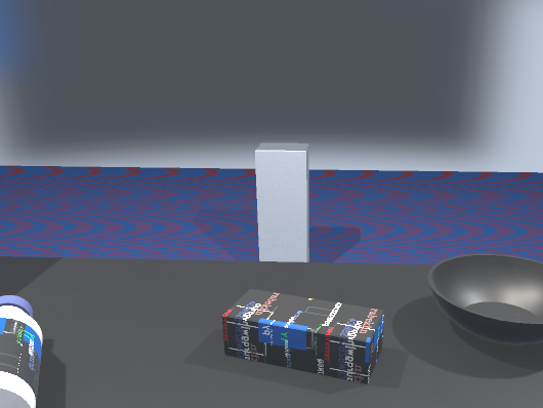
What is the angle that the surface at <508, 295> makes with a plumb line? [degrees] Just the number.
53
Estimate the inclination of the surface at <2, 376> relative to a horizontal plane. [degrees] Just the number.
30
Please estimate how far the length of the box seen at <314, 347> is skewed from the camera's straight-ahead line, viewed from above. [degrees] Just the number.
66
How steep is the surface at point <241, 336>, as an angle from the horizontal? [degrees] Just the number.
90
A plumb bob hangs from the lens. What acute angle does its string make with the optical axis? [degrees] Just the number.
73
